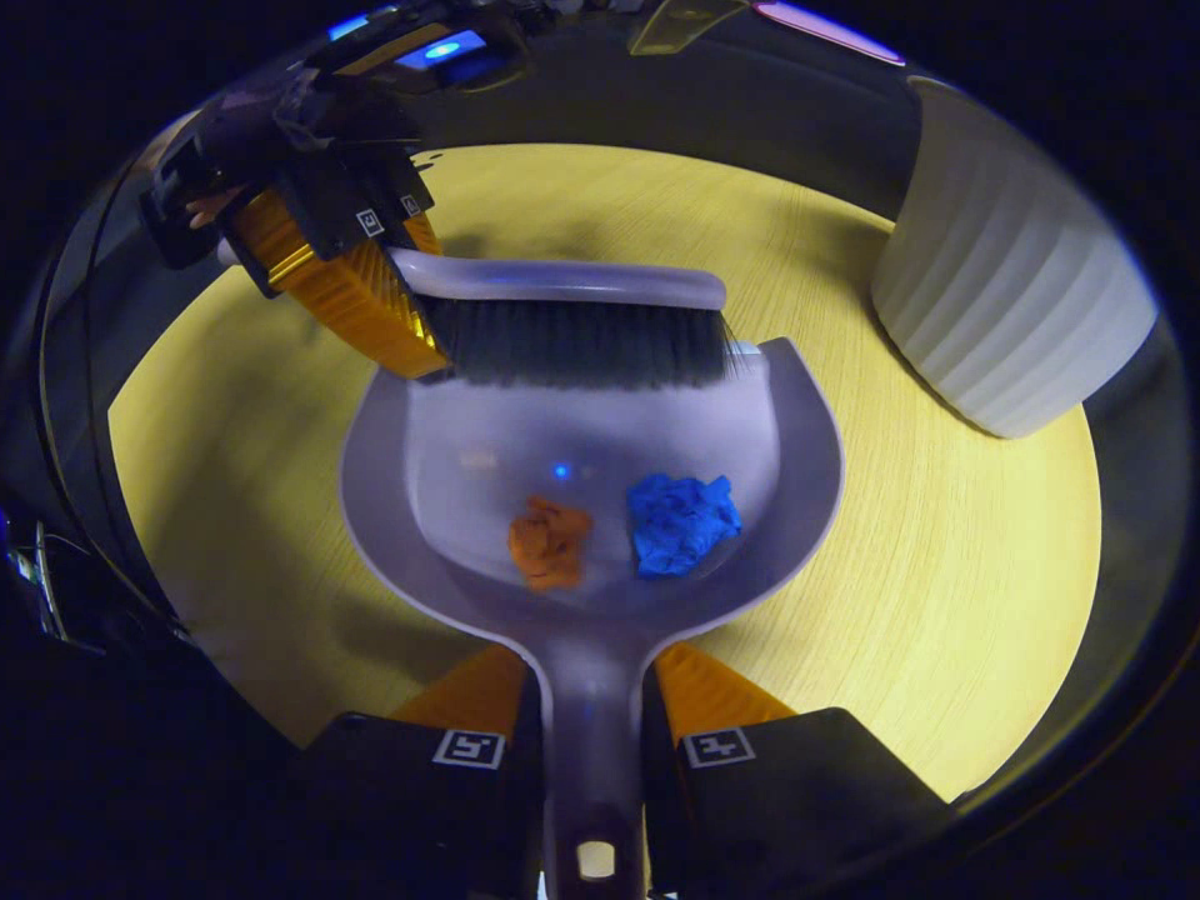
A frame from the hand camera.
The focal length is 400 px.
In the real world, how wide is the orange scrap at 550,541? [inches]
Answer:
About 1.1 inches
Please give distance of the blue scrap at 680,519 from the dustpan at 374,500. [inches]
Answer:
About 4.6 inches
